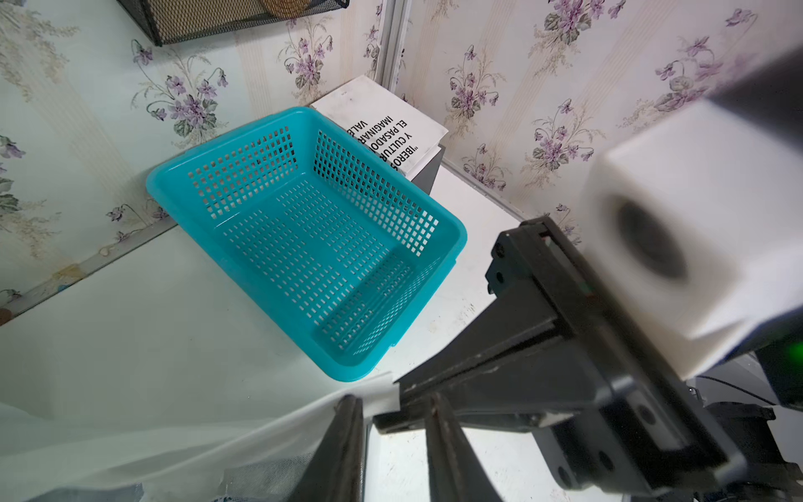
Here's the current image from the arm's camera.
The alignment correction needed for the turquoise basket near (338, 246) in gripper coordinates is 9.4 cm left and 11.9 cm down.
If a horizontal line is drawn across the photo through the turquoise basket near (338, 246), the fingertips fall below it.
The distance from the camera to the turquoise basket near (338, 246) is 46.2 cm.
